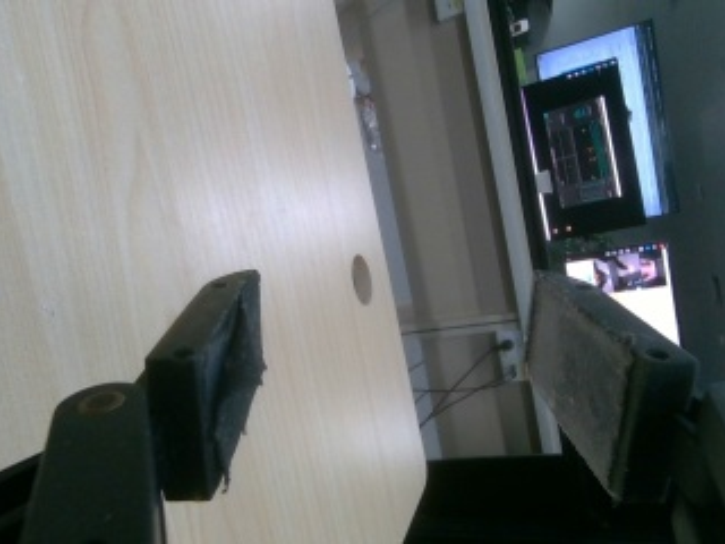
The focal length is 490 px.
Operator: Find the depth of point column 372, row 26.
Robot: 73.0 inches, roughly.
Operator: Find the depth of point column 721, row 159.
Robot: 121.6 inches, roughly.
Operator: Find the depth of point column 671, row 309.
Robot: 123.9 inches, roughly.
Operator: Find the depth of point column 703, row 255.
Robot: 126.5 inches, roughly.
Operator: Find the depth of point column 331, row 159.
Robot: 18.2 inches, roughly.
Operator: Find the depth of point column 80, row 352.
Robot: 7.4 inches, roughly.
